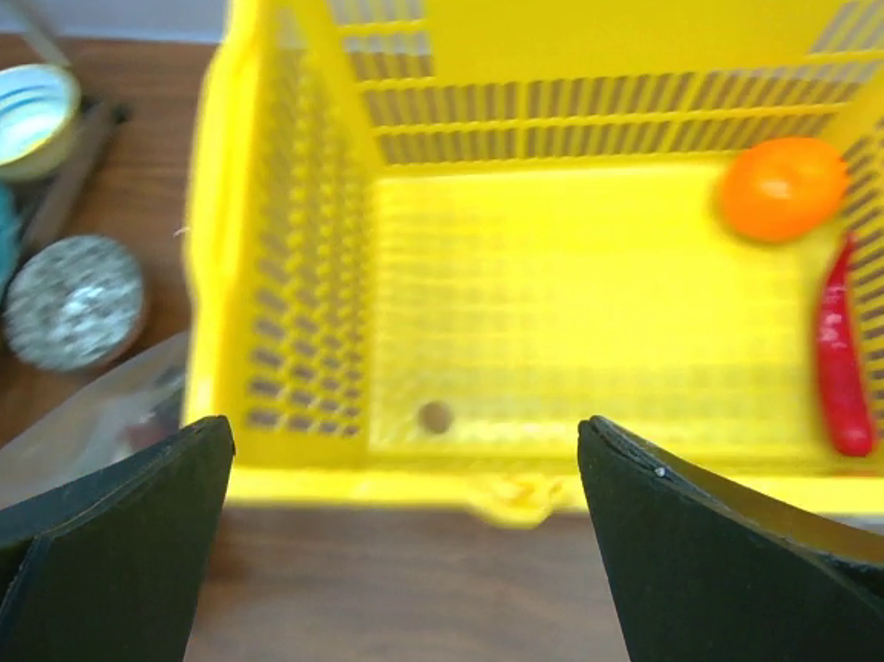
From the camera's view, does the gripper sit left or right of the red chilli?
Left.

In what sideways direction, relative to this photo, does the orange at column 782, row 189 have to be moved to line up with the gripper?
Left.

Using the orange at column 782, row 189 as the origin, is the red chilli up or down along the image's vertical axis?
Down.

